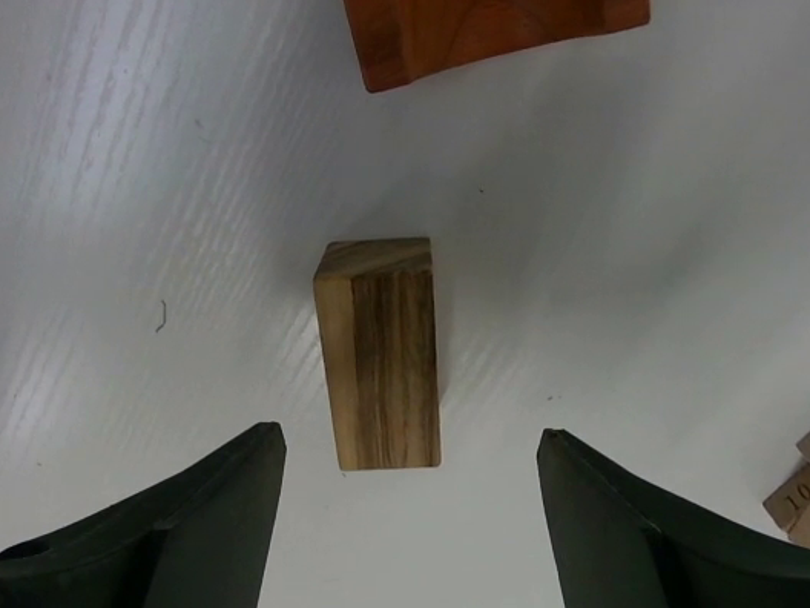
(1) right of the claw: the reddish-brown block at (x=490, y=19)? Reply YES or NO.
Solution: YES.
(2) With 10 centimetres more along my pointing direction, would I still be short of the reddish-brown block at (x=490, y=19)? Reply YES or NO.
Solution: NO.
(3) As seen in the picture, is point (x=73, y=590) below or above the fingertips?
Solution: Below.
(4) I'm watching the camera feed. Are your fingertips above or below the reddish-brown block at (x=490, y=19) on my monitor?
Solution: Below.
